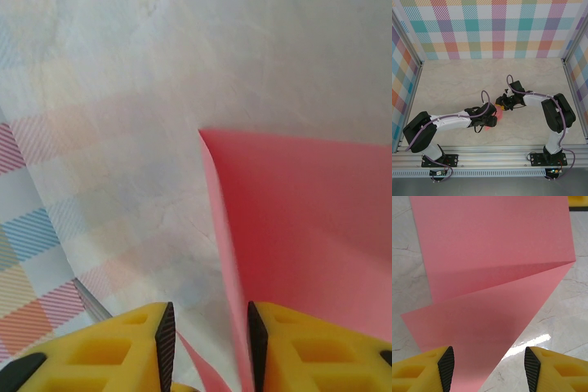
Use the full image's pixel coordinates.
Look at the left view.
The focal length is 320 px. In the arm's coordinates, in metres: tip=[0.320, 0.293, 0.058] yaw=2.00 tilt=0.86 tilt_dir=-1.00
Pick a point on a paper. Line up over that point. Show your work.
Paper: at (340, 229)
Where the gripper would land: (305, 246)
Error right in the image ≈ 0.012 m
Error up in the image ≈ 0.014 m
Image right, in the arm's axes = (cos(yaw), sin(yaw)) = (cos(2.00), sin(2.00)) = (-0.416, 0.909)
Image up, in the arm's axes = (-sin(yaw), cos(yaw)) = (-0.909, -0.416)
Move = error right * image right + error up * image up = 0.012 * (-0.416, 0.909) + 0.014 * (-0.909, -0.416) = (-0.018, 0.005) m
New position = tip + move = (0.320, 0.293) + (-0.018, 0.005) = (0.302, 0.298) m
Distance to move = sqrt((-0.018)^2 + 0.005^2) = 0.019 m
Already lined up (within 0.02 m)? 0.019 < 0.02, so yes
